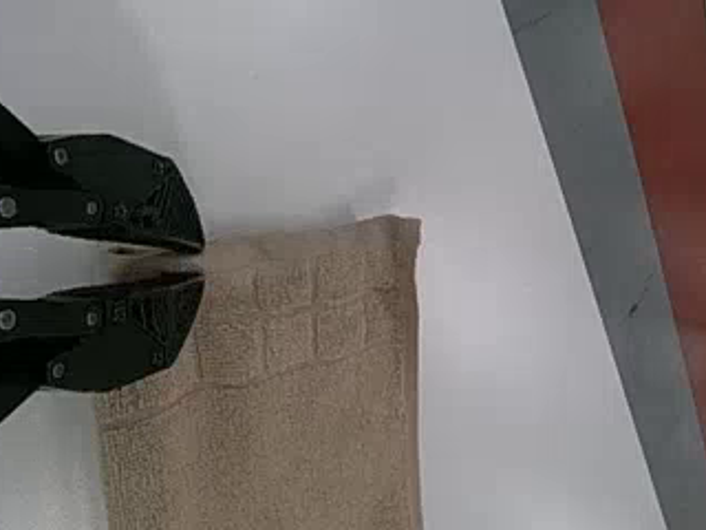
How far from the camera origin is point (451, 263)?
0.996ft

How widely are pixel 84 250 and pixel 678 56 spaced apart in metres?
2.569

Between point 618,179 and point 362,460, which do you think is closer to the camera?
point 362,460

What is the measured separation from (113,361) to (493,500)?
12.16 inches

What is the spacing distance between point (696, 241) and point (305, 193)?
2636 millimetres

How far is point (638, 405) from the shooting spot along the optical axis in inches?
83.32

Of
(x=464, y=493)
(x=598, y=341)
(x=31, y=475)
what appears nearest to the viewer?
(x=31, y=475)

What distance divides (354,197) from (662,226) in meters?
2.298

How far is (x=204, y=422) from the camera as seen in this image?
0.215m

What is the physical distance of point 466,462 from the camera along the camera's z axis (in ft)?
1.080

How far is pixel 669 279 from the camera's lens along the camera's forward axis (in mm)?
2160

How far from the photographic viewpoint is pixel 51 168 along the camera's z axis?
0.120m

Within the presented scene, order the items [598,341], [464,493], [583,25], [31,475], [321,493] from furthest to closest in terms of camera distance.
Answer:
[583,25]
[598,341]
[464,493]
[321,493]
[31,475]

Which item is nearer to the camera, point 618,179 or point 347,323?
point 347,323

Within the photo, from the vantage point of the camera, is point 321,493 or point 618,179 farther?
point 618,179

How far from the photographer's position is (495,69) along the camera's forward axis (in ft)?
1.003

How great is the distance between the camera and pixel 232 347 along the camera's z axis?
21.6cm

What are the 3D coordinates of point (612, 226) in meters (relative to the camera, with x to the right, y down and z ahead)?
(1.040, -0.155, 1.883)

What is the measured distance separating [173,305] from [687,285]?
2690mm

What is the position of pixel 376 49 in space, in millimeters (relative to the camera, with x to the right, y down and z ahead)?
(13, -118, 260)

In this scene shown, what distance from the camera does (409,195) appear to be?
28.1 cm

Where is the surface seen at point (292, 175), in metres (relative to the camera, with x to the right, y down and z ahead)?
(-0.030, -0.045, 0.242)

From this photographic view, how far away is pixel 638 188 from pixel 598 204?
0.297 m
